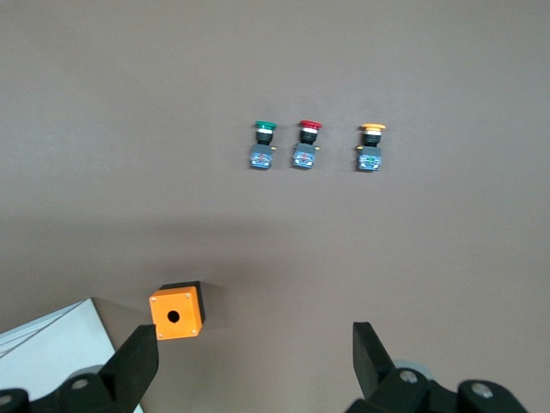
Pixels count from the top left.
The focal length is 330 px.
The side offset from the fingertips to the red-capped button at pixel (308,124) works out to 6.6 cm right.
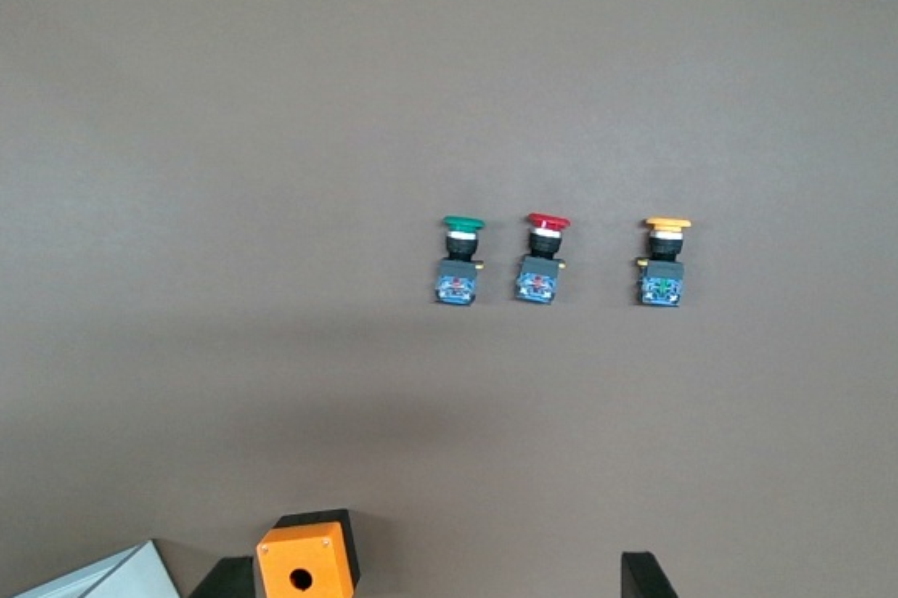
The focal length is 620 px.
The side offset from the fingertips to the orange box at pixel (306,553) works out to 14.4 cm left.
